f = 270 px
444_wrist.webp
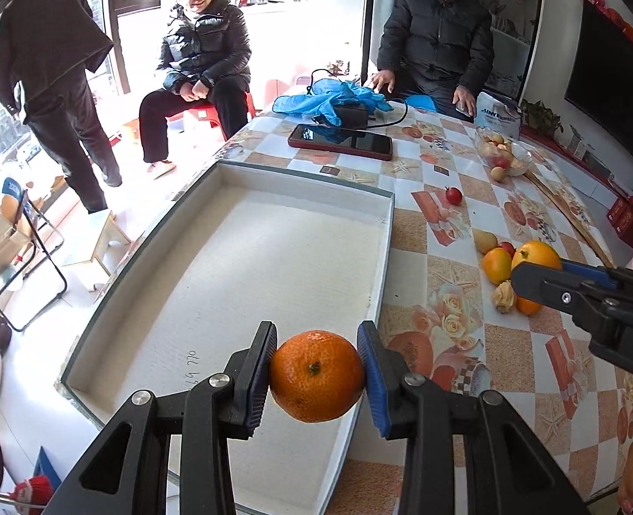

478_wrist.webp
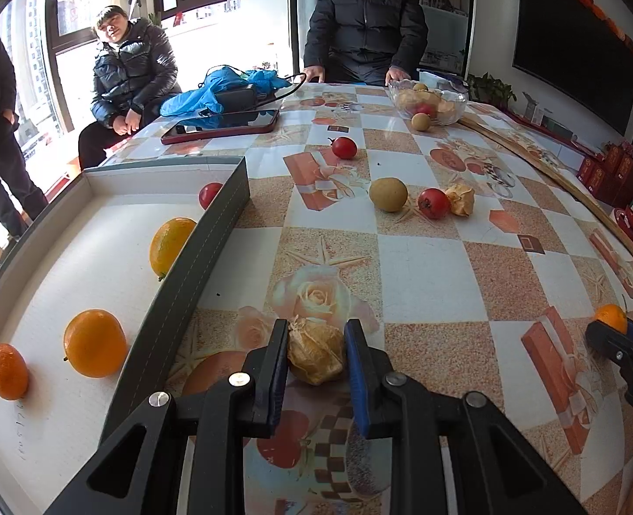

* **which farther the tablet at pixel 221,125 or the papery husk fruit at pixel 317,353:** the tablet
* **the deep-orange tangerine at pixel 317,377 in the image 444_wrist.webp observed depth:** 3 in
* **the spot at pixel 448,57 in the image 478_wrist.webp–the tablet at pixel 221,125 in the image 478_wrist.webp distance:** 74 in
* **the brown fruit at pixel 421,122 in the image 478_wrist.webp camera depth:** 12 in
